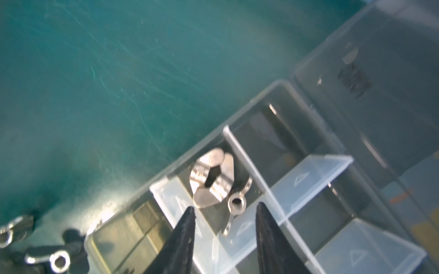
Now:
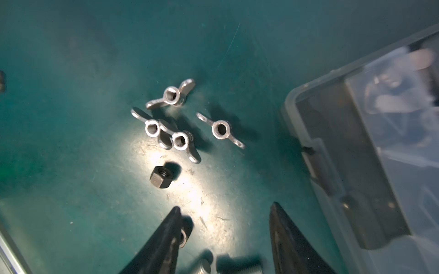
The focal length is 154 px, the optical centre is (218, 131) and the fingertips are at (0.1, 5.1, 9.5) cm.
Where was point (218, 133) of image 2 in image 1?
[57, 265]
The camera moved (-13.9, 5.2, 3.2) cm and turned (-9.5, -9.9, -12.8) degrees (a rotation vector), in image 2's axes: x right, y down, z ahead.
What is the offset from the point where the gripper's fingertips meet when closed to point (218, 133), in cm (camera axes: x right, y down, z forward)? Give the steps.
Same point in image 1: (57, 265)
Lens distortion: small
Corrected for the turn = (57, 265) rotated by (9.5, 9.9, 12.8) degrees = (99, 185)
Shift in x = 99 - 218 = -119 px
Pixels from centre = 99 - 218 = -119 px
Depth = (focal length * move right - pixels from centre * move ahead) / shift = (154 * (-13.9) - (-119) * 3.2) / (-119) = (-2140.6 - (-380.8)) / (-119) = -1759.8 / (-119) = 14.8 cm
Right of the camera = (x - centre x) * depth / focal length = (218 - 218) * 14.8 / 154 = 0.0 cm
Down from the camera = (y - centre y) * depth / focal length = (133 - 131) * 14.8 / 154 = 0.2 cm
From the fingertips = (right, down, depth) - fingertips = (0.0, 0.2, 14.8) - (0.1, 5.1, 9.5) = (-0.1, -4.9, 5.3) cm
Would the fingertips close on that exact spot? no
